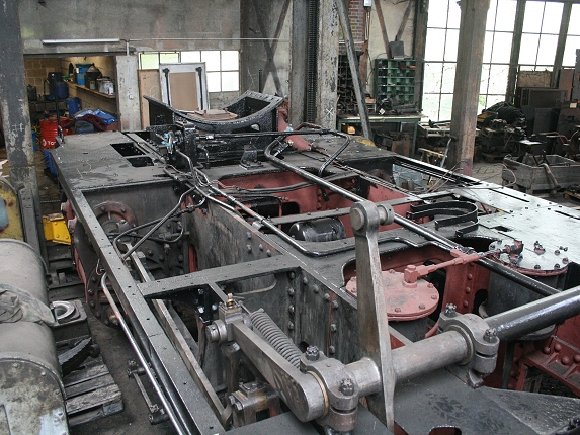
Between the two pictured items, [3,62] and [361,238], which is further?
[3,62]

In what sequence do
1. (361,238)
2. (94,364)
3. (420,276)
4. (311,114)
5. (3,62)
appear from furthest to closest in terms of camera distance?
(311,114) → (3,62) → (94,364) → (420,276) → (361,238)

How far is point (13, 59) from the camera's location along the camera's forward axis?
439 cm

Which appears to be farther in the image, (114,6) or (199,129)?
(114,6)

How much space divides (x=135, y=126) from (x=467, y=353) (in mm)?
9671

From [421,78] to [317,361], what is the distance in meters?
12.7

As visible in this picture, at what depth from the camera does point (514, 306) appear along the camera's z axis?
2244 millimetres

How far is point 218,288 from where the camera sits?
2143 mm

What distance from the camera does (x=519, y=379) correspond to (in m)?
2.29

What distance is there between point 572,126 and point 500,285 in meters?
10.3

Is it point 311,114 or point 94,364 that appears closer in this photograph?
point 94,364

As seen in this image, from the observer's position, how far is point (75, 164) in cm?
428

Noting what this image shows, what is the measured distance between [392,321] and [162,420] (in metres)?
0.97

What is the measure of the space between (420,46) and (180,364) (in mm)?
12451

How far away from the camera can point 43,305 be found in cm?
270

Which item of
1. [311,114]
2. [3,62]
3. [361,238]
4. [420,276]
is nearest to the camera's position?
[361,238]

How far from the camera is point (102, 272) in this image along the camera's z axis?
370 cm

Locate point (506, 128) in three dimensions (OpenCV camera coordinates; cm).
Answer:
(429, -176, 1076)

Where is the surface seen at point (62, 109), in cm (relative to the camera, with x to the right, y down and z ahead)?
(-532, -252, 1266)

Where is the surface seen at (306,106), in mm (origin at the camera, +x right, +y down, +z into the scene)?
(211, -1446, 7082)

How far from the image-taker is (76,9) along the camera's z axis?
9.22 metres

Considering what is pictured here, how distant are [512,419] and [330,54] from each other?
575 centimetres

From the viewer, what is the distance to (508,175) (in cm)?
676
